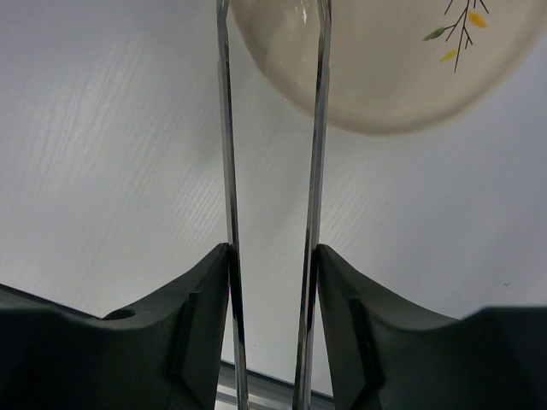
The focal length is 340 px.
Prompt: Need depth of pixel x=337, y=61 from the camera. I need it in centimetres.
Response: It's 20.6 cm away.

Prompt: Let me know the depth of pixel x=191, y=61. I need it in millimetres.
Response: Looks like 201 mm.

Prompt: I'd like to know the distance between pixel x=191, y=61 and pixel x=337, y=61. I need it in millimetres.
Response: About 89 mm, straight-line.

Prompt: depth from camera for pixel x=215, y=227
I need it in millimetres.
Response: 247 mm from the camera.

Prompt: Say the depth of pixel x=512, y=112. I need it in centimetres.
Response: Depth: 24.1 cm.

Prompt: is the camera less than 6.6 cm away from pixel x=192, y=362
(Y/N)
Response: N

